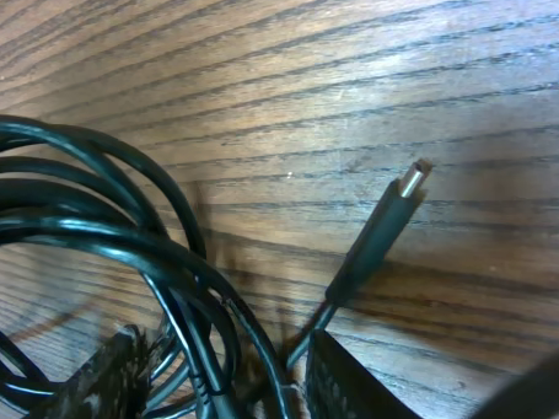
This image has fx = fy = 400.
The distance from the camera to the spot at pixel <480, 229> is 3.8 inches.
The distance from the camera to the spot at pixel <227, 337> is 4.3 inches.
The distance from the camera to the spot at pixel <46, 354> is 6.7 inches.
The distance from the camera to the spot at pixel <415, 102> is 3.9 inches.
The distance from the camera to the spot at pixel <106, 359> is 2.8 inches.
The distance from the camera to the spot at pixel <221, 85> is 4.7 inches.
Judging by eye, the spot at pixel <176, 305> is 4.0 inches from the camera.
